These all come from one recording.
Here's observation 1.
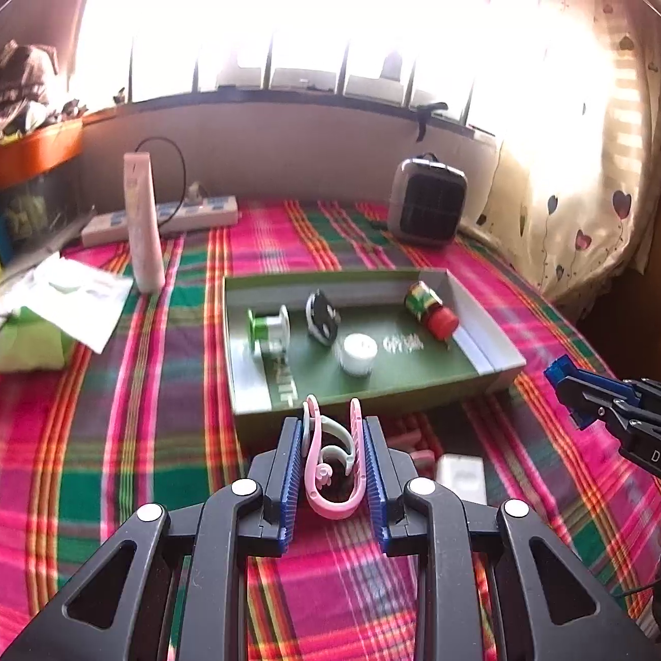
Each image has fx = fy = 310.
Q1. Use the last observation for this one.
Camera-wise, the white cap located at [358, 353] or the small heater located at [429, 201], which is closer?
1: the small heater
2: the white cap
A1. 2

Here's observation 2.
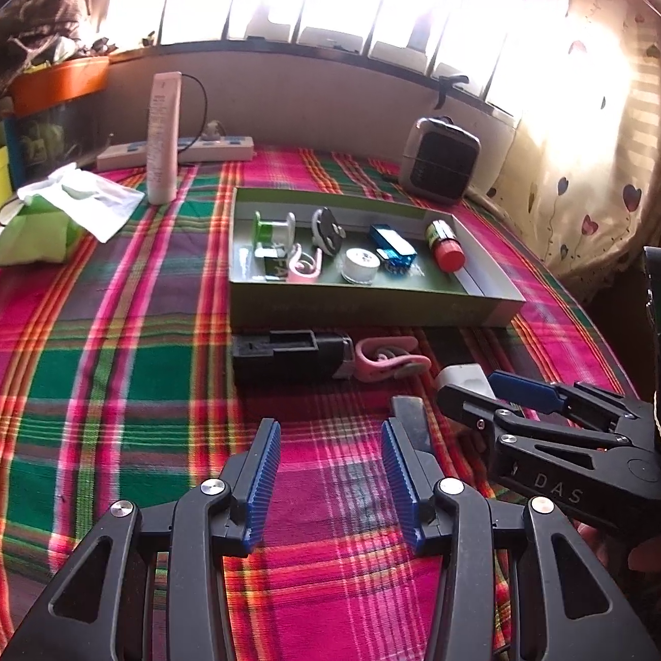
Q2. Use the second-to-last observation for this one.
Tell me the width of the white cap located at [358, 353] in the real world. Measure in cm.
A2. 2.6 cm.

